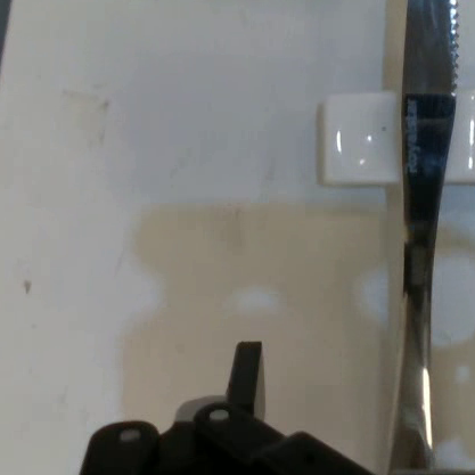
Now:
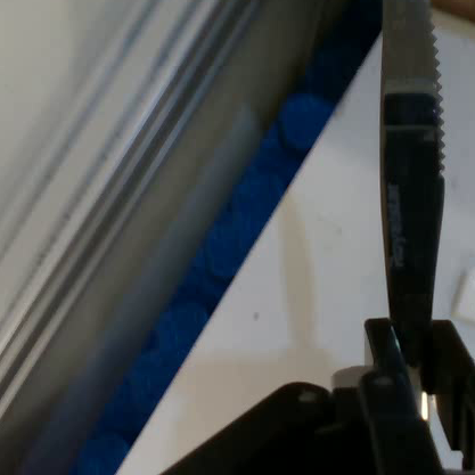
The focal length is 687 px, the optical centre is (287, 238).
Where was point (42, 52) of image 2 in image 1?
out of view
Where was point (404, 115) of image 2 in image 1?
moved
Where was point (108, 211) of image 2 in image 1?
out of view
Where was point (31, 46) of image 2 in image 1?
out of view
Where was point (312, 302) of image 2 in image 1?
[105, 234]
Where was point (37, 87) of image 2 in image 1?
out of view
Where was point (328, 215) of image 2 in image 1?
[79, 84]
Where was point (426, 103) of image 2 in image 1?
moved
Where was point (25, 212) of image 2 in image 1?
out of view
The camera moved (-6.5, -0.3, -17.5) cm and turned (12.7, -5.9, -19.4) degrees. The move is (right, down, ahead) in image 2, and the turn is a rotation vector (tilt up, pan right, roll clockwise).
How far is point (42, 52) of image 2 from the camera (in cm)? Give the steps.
In image 1: out of view, so can't triangulate
Depth by eye ≈ 49.9 cm
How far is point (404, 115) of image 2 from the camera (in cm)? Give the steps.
In image 1: it moved, so can't triangulate
Depth by eye ≈ 14.5 cm
